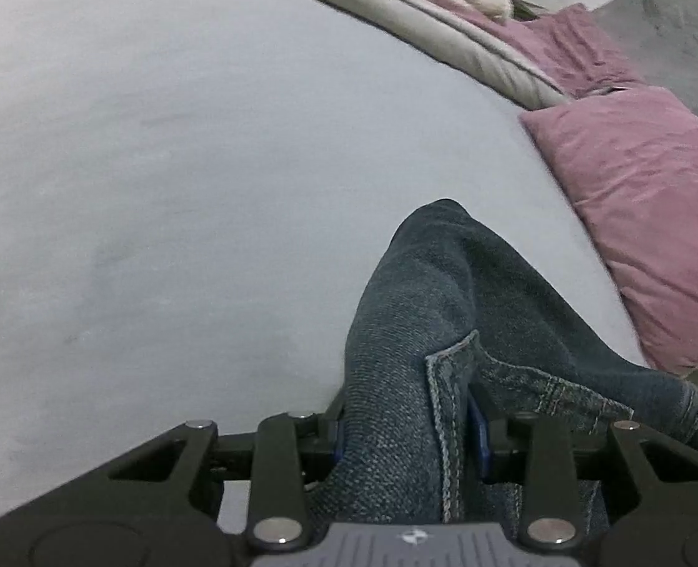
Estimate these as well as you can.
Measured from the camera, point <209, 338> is 11.5 in away.
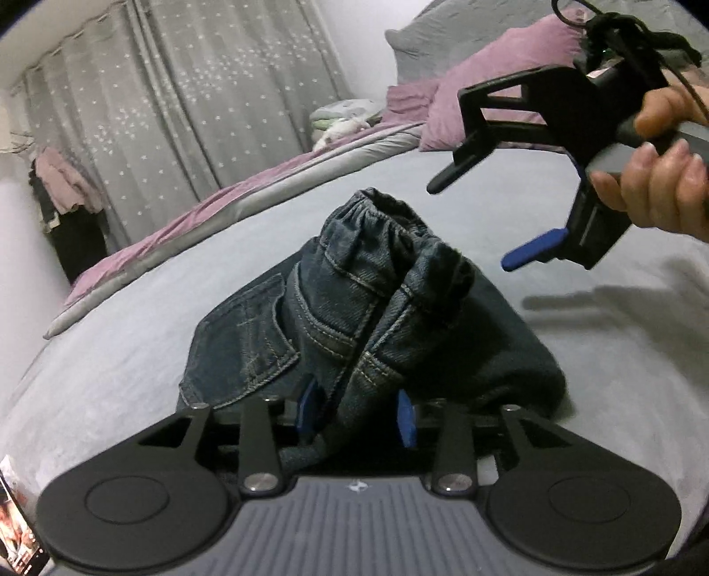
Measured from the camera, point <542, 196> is 16.2 in away.
